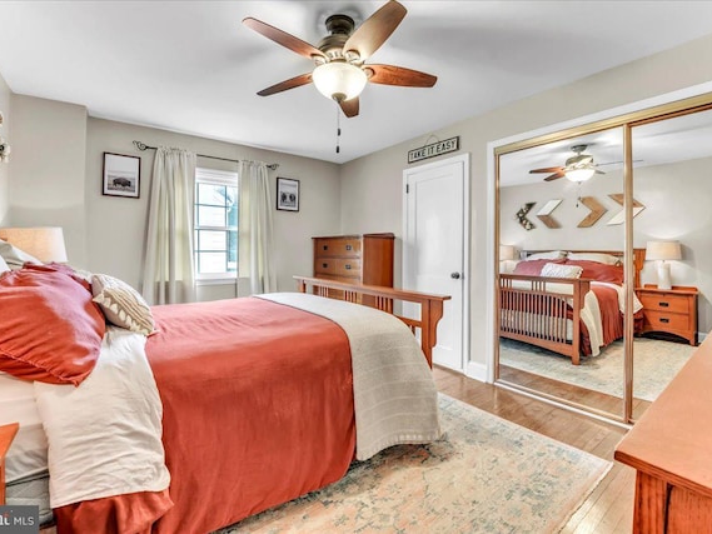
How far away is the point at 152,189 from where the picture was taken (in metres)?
3.47

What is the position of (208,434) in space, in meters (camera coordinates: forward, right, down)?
(1.29, -0.54, 0.62)

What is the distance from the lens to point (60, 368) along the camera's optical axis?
3.43ft

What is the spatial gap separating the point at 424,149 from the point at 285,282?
2249 millimetres

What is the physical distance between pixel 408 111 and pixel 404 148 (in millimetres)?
826

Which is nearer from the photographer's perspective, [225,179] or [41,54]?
[41,54]

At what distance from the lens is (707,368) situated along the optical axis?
93 centimetres

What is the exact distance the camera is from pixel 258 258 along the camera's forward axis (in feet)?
13.3

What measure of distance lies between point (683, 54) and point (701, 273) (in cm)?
128

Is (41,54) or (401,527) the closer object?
(401,527)

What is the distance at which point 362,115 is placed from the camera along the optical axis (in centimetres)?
313

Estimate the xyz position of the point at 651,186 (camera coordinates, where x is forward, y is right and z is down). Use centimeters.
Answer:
(227, 188, -51)

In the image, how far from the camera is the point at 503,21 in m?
1.88

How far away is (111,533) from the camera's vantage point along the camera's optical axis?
1.07 m

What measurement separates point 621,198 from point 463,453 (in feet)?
6.35

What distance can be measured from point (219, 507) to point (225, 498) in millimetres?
33

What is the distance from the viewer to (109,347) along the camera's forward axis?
4.20ft

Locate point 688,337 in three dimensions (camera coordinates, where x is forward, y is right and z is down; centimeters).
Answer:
(219, 205, 43)

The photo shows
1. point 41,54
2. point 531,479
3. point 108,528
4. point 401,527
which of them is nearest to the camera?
point 108,528

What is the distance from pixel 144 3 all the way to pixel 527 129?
2.62 metres

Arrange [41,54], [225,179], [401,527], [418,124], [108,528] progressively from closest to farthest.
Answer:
[108,528] → [401,527] → [41,54] → [418,124] → [225,179]

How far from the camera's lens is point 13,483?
101 cm

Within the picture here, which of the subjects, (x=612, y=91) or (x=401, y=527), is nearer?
(x=401, y=527)
